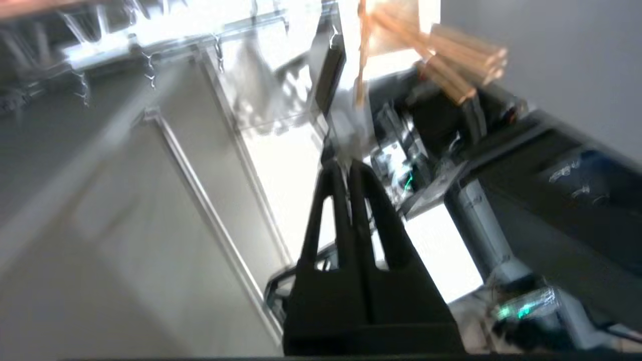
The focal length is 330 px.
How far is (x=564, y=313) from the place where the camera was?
403 mm

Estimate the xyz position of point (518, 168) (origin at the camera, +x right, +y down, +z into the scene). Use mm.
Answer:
(221, -16, 362)

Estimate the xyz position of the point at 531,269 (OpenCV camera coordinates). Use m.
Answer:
(0.251, 0.104, 0.383)

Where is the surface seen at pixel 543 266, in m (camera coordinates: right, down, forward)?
(0.247, 0.093, 0.358)

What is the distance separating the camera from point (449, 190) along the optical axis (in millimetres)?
392

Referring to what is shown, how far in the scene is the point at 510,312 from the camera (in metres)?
0.420

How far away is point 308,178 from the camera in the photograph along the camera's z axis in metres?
1.098

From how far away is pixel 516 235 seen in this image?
37.1 cm

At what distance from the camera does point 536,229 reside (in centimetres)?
33.1

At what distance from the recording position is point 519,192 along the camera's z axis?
343 millimetres

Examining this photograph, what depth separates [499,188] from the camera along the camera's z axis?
35.7cm

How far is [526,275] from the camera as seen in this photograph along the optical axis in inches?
16.59
